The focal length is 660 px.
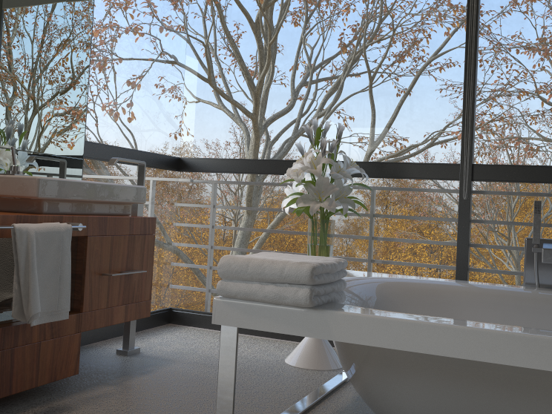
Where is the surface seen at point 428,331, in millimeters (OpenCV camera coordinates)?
(402, 327, 1761)

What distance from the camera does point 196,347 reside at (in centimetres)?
362

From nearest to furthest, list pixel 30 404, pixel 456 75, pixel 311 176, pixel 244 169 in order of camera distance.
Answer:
pixel 30 404 → pixel 311 176 → pixel 244 169 → pixel 456 75

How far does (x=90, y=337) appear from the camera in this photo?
3.55 metres

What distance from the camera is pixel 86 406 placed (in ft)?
8.18

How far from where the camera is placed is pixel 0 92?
2817 mm

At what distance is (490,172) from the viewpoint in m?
3.54

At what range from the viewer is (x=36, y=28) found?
2991 mm

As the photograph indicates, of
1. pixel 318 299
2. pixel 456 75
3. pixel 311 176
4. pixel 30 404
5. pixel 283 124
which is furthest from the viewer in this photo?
pixel 283 124

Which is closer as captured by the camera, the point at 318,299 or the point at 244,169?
the point at 318,299

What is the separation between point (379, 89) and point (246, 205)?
1180 cm

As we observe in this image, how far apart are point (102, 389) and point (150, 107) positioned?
4001 mm

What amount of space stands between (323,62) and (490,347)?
60.0ft

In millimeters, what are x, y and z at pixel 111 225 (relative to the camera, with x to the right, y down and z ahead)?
(-721, 79, 2875)

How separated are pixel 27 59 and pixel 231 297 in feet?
5.49

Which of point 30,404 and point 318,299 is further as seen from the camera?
point 30,404

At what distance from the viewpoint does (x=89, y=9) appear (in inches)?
132

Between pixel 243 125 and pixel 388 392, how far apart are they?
662 inches

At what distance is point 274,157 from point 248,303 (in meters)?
16.4

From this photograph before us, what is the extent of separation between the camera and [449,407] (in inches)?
79.2

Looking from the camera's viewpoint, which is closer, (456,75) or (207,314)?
(207,314)

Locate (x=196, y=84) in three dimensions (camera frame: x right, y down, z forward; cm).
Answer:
(-84, -129, 688)

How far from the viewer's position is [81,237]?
274 centimetres
